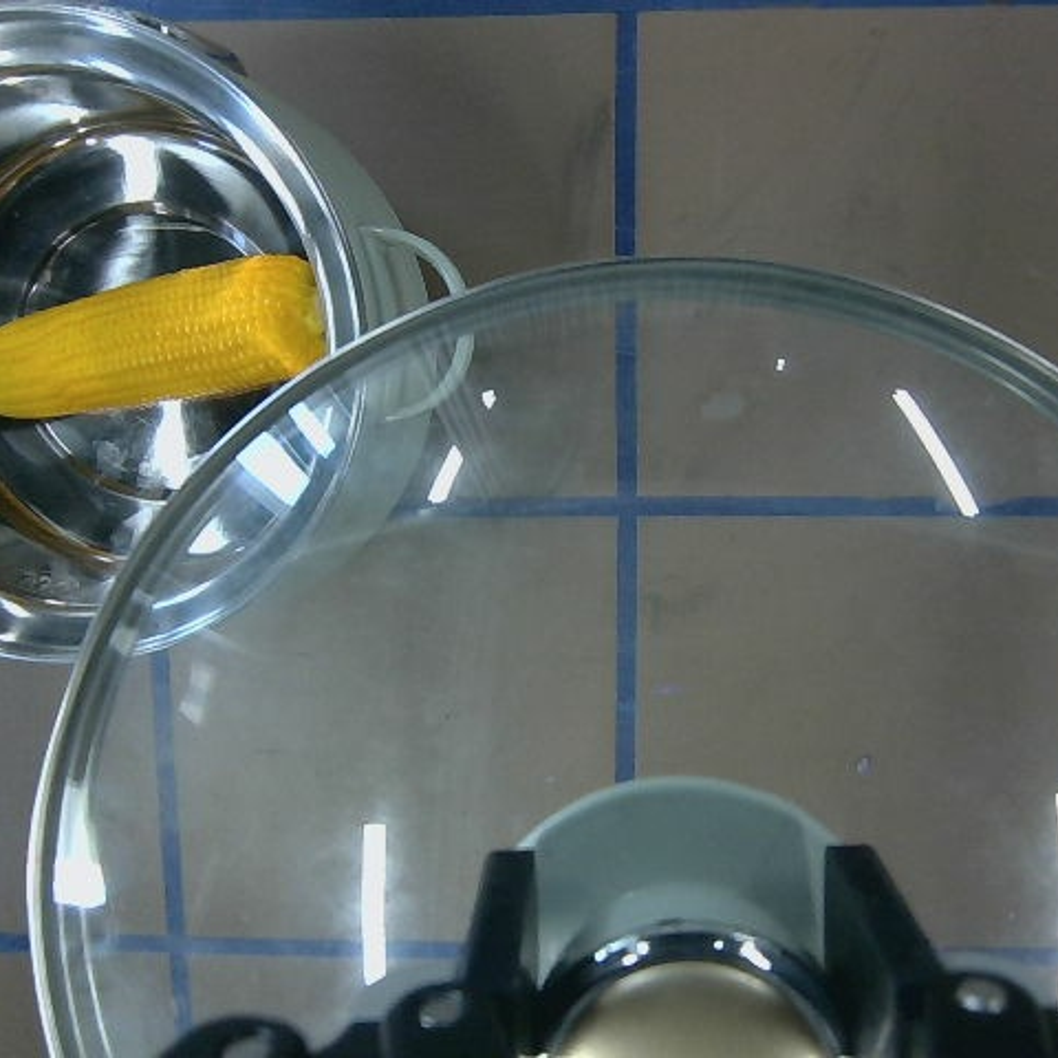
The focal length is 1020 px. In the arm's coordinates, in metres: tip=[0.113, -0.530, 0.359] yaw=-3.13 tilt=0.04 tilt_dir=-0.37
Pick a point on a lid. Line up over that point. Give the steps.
Lid: pixel (765, 527)
Going straight down, the gripper lands at: (679, 904)
Gap right in the picture ≈ 0.053 m
Gap up in the picture ≈ 0.031 m
Picture right, in the arm's axes = (cos(yaw), sin(yaw)) = (cos(-3.13), sin(-3.13)) = (-1.000, -0.012)
Picture up, in the arm's axes = (-sin(yaw), cos(yaw)) = (0.012, -1.000)
Move = gap right × picture right + gap up × picture up = 0.053 × (-1.000, -0.012) + 0.031 × (0.012, -1.000) = (-0.053, -0.032) m
Target = tip + move = (0.113, -0.530) + (-0.053, -0.032) = (0.060, -0.562) m
Length of the move = √((-0.053)² + (-0.032)²) = 0.062 m
Lined up to begin with (within 0.02 m)? 0.062 ≥ 0.02, so no
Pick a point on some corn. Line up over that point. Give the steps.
Corn: pixel (236, 325)
Going straight down, the gripper lands at: (679, 904)
Gap right in the picture ≈ -0.169 m
Gap up in the picture ≈ 0.124 m
Picture right, in the arm's axes = (cos(yaw), sin(yaw)) = (cos(-3.13), sin(-3.13)) = (-1.000, -0.012)
Picture up, in the arm's axes = (-sin(yaw), cos(yaw)) = (0.012, -1.000)
Move = gap right × picture right + gap up × picture up = -0.169 × (-1.000, -0.012) + 0.124 × (0.012, -1.000) = (0.170, -0.122) m
Target = tip + move = (0.113, -0.530) + (0.170, -0.122) = (0.283, -0.652) m
Length of the move = √(0.170² + (-0.122)²) = 0.209 m
Lined up to begin with (within 0.02 m)? 0.209 ≥ 0.02, so no
